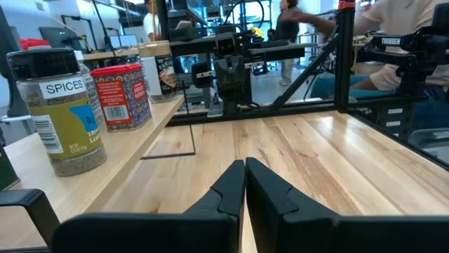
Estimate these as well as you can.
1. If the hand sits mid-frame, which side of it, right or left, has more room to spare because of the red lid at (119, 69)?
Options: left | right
right
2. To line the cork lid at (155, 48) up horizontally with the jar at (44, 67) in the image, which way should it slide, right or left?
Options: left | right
left
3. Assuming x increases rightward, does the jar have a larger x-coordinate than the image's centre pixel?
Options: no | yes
no
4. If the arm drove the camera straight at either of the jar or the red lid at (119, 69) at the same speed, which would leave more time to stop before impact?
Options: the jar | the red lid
the red lid
